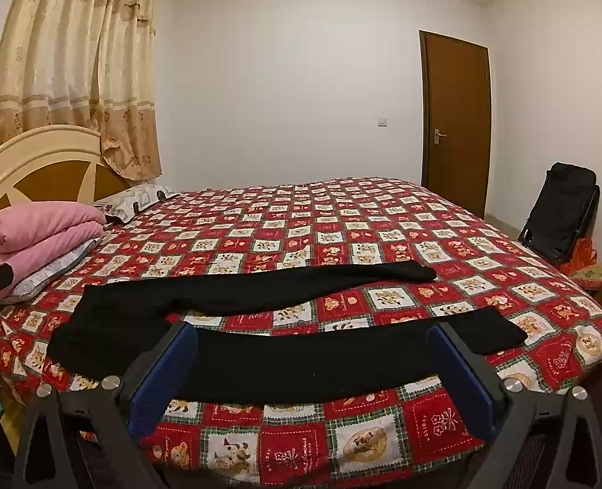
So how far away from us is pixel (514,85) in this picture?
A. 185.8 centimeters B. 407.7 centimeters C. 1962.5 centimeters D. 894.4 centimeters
A
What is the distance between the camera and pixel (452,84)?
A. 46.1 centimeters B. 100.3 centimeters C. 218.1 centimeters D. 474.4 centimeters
C
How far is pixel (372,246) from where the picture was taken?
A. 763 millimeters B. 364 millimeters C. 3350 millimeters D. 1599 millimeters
A
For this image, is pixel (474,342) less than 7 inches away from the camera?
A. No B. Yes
A
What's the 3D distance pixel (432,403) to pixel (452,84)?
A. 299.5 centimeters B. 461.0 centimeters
A
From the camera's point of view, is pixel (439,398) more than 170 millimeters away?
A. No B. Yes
B
